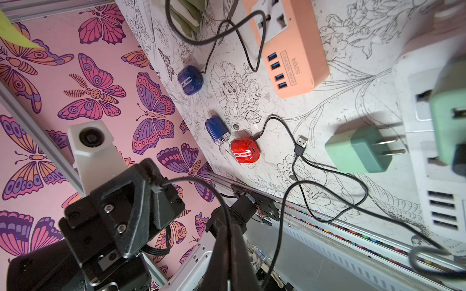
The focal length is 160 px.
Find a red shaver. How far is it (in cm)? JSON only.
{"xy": [244, 150], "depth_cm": 33.7}
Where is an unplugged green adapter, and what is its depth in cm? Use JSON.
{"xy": [360, 150], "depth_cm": 16.3}
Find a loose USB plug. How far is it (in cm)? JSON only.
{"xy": [301, 142], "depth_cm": 24.5}
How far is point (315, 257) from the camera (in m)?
0.406
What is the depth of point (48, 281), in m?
0.168
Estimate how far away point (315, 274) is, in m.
0.456
